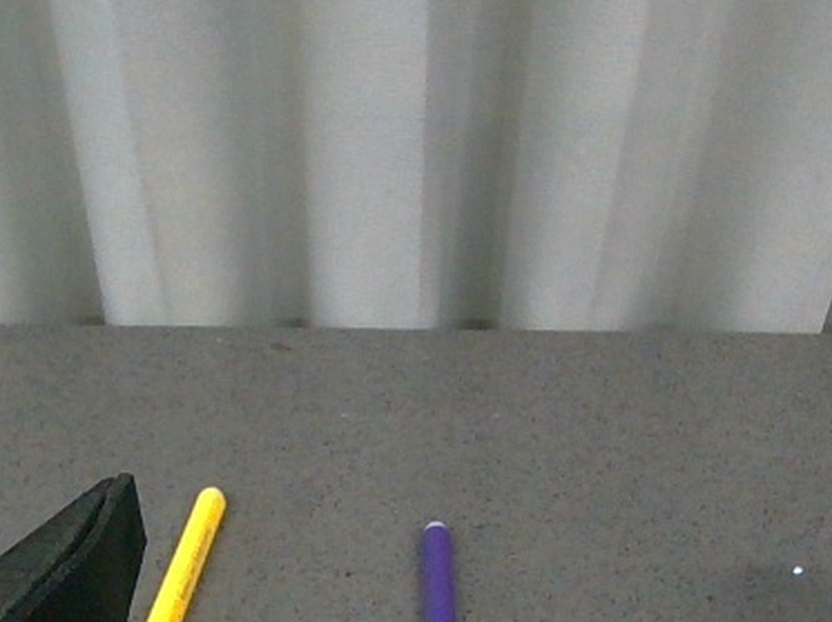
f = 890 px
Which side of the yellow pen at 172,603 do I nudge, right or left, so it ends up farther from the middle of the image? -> right
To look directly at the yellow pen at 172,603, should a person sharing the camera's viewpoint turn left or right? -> left
